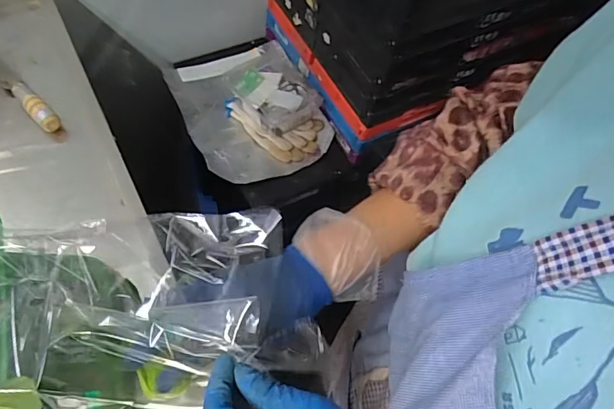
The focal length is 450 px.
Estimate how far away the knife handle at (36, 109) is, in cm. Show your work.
Opposite edges: (12, 84), (60, 132)
Real size ≈ 8.8 cm
Size in the image = √((60 − 12)² + (132 − 84)²) = 68 px
Depth = focal length × real size ÷ size in the image = 450 × 8.8 ÷ 68 = 58.2 cm
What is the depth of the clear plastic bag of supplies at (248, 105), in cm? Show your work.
Opposite edges: (243, 57), (293, 173)
Real size ≈ 25.4 cm
Size in the image = √((293 − 243)² + (173 − 57)²) = 126 px
Depth = focal length × real size ÷ size in the image = 450 × 25.4 ÷ 126 = 90.7 cm
